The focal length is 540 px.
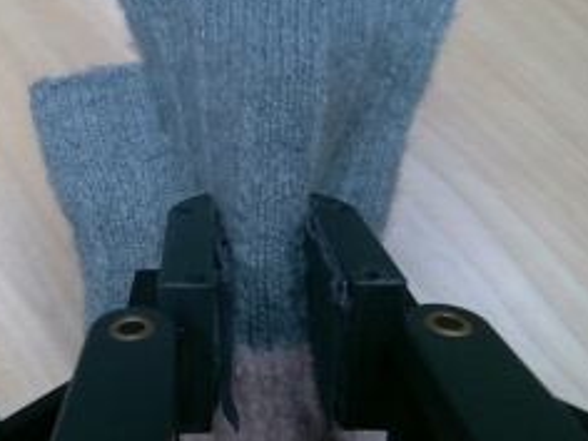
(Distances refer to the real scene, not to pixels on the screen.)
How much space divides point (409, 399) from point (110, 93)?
0.337 ft

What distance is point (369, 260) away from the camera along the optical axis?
0.268 ft

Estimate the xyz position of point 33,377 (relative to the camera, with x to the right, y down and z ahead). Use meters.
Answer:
(-0.076, 0.046, 0.150)

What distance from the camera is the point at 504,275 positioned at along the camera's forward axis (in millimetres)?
185

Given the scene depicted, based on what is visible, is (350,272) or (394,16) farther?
(394,16)

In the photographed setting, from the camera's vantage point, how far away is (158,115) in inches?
5.21

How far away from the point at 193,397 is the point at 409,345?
0.099ft

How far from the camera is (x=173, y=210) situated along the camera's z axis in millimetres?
96

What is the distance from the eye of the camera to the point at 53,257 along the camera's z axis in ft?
0.53

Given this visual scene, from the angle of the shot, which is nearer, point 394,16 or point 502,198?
point 394,16

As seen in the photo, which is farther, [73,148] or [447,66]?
[447,66]

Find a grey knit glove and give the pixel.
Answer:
[285,53]

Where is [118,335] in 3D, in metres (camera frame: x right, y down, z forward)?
(-0.022, 0.014, 0.066)

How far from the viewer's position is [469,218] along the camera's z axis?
0.617 ft

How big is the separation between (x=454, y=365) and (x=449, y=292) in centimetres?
12.0

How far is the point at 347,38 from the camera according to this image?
116 millimetres

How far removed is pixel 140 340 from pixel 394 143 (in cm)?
9.6

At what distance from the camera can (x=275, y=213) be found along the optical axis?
98mm
